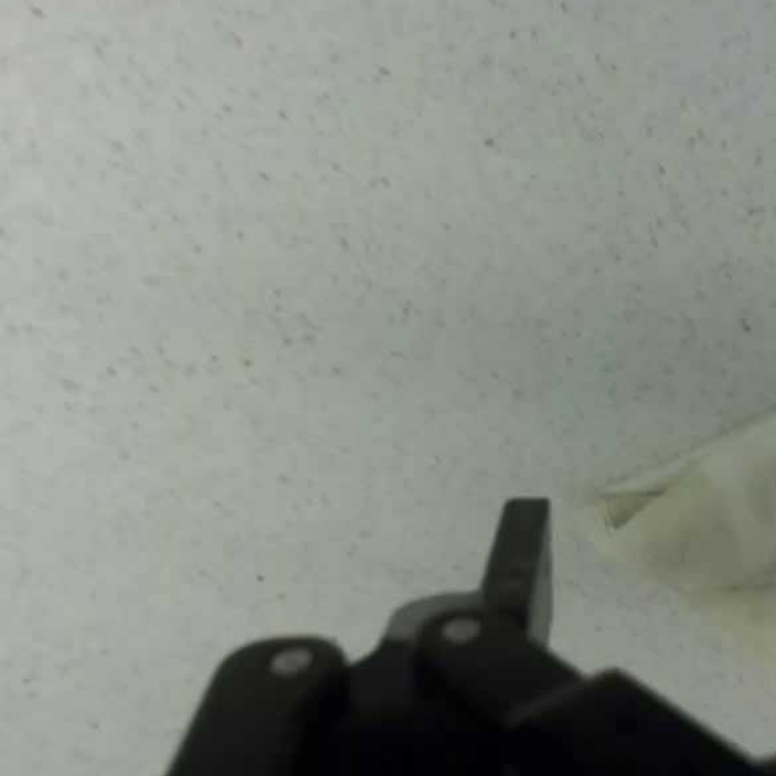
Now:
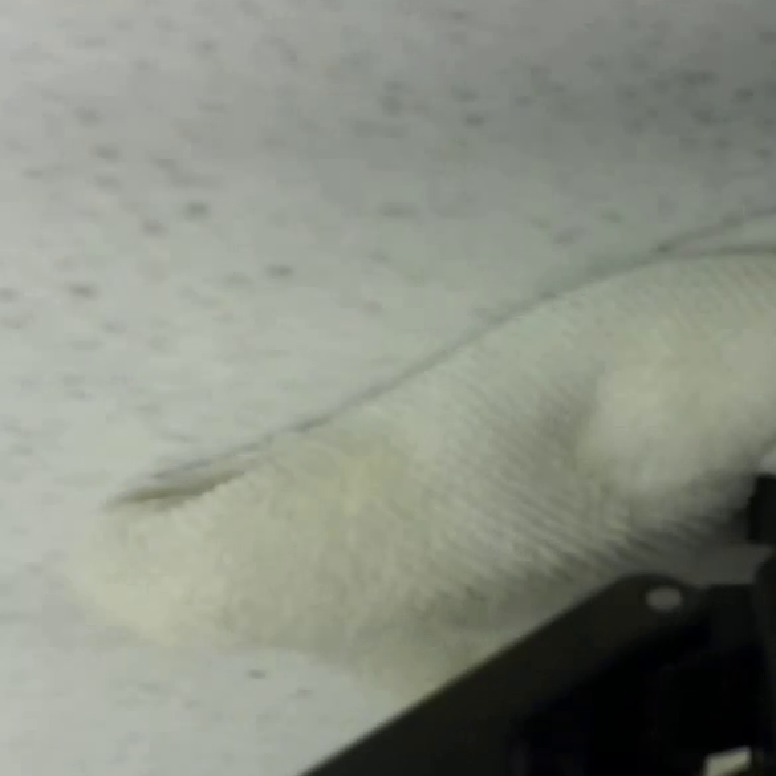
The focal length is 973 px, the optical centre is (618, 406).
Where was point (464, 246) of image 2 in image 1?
[425, 370]
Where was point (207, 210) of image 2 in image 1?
[312, 333]
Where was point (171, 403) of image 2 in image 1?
[269, 419]
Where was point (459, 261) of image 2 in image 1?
[421, 377]
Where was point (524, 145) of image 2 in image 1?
[461, 330]
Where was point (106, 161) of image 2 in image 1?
[275, 305]
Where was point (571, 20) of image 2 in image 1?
[489, 282]
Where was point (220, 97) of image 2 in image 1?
[332, 288]
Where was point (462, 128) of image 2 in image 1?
[434, 318]
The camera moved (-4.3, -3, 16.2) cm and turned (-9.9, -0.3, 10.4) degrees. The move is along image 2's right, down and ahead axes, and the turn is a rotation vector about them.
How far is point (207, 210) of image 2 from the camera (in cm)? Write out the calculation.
Match in image 1: (312, 333)
Lens distortion: small
Corrected for the turn = (312, 333) rotated by (9.9, 0.3, -10.4) degrees = (287, 219)
Disparity in x = 287 - 207 = 80 px
Pixels from centre = 287 - 618 = -331 px
Depth = (focal length · move right - pixels from centre · move ahead) / disparity = (973 · (-4.3) - (-331) · 16.2) / 80 = (-4183.9 - (-5362.2)) / 80 = 1178.3 / 80 = 14.7 cm
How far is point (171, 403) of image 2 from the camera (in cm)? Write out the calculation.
Match in image 1: (269, 419)
Lens distortion: small
Corrected for the turn = (269, 419) rotated by (9.9, 0.3, -10.4) degrees = (265, 314)
Disparity in x = 265 - 171 = 94 px
Pixels from centre = 265 - 618 = -353 px
Depth = (focal length · move right - pixels from centre · move ahead) / disparity = (973 · (-4.3) - (-353) · 16.2) / 94 = (-4183.9 - (-5718.6)) / 94 = 1534.7 / 94 = 16.3 cm
